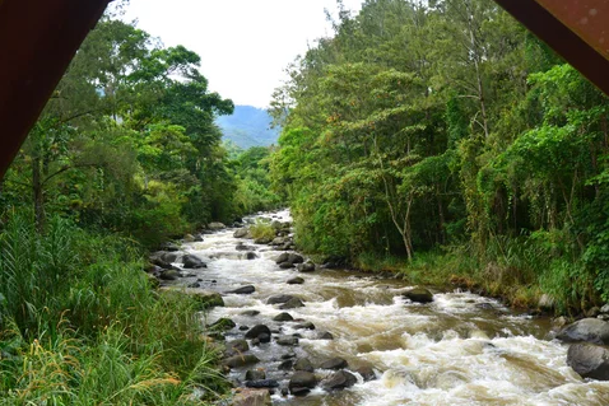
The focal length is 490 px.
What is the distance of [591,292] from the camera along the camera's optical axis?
29.5ft

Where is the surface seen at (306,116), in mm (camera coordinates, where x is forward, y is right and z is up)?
(20577, 98, 3621)

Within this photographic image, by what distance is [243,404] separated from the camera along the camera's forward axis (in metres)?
5.67

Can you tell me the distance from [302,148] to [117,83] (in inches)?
388

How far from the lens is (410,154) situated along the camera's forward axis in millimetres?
14243

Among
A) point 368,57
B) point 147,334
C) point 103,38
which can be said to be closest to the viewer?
point 147,334

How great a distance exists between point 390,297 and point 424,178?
407 centimetres

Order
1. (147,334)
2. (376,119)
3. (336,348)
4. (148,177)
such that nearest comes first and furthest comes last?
1. (147,334)
2. (336,348)
3. (376,119)
4. (148,177)

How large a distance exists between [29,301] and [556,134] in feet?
27.8

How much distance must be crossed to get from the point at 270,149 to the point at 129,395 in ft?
125

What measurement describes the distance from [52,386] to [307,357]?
486cm

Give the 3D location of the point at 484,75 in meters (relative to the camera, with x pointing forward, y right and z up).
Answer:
(12.86, 4.80, 3.39)

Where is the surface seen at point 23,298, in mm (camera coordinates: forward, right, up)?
(5359, -3020, -1034)

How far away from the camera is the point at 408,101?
14.5 m

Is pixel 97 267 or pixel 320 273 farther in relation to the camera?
pixel 320 273

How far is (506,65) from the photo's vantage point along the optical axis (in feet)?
40.4

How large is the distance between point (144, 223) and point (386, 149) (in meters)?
8.88

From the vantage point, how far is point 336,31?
27150 mm

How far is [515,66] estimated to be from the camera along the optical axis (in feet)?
39.7

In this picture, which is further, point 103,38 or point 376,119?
point 376,119

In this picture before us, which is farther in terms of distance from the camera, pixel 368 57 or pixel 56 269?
pixel 368 57

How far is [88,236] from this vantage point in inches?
379

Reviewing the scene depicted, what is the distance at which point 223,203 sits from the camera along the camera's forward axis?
98.6 feet
